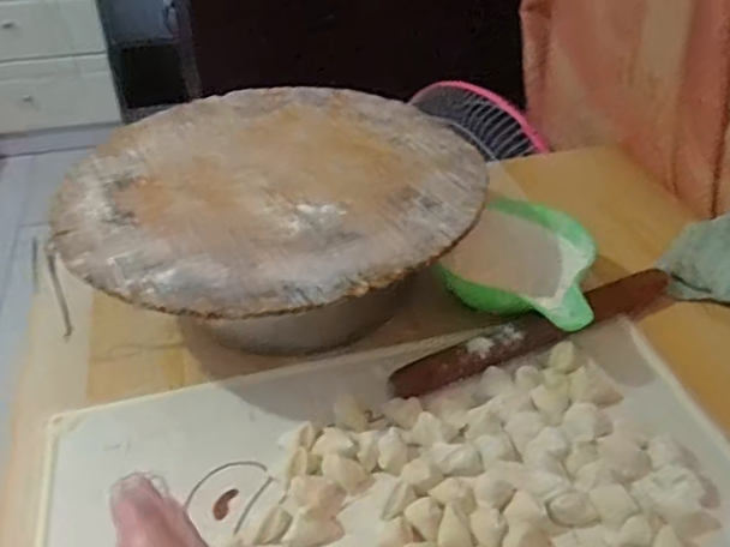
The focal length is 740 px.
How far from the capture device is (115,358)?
0.660m

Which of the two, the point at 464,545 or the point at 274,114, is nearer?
the point at 464,545

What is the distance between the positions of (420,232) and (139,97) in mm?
1748

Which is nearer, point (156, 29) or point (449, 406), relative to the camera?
point (449, 406)

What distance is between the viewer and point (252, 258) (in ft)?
1.798

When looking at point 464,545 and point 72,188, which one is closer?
point 464,545

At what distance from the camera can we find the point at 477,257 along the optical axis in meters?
0.700

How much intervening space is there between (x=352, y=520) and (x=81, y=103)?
1808 millimetres

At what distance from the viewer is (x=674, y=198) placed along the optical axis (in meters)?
0.851

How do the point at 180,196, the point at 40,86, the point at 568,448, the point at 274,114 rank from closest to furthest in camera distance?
the point at 568,448 < the point at 180,196 < the point at 274,114 < the point at 40,86

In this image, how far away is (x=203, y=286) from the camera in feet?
1.716

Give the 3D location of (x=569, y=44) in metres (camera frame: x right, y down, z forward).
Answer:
(0.274, -0.307, 0.988)

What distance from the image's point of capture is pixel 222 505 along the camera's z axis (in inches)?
20.65

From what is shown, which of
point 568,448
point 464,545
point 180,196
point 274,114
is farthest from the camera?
point 274,114

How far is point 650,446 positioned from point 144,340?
44.0 centimetres

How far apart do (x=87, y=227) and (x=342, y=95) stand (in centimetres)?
31.7

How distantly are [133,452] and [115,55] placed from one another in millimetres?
1748

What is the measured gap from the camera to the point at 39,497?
53.4cm

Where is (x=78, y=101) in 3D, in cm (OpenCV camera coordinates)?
(-78.4, -47.2, 201.9)

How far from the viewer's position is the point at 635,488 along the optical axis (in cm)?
53.8

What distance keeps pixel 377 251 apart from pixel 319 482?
0.172 m

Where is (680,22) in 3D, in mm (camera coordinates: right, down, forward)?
(322, -257, 754)

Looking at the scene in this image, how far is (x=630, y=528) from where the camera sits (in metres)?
0.494
